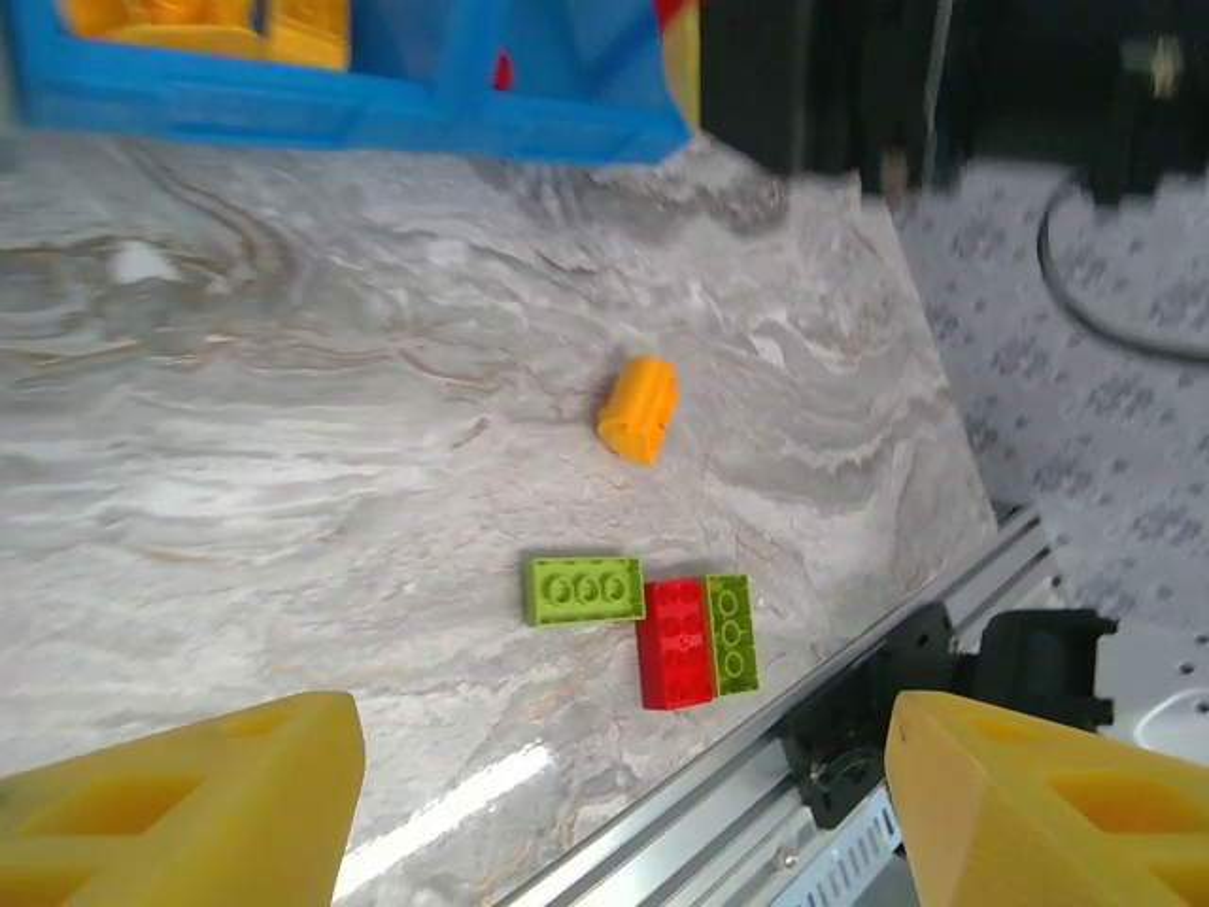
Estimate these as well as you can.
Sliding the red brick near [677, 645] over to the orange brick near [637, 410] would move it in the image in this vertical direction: up.
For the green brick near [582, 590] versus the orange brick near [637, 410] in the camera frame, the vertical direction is down.
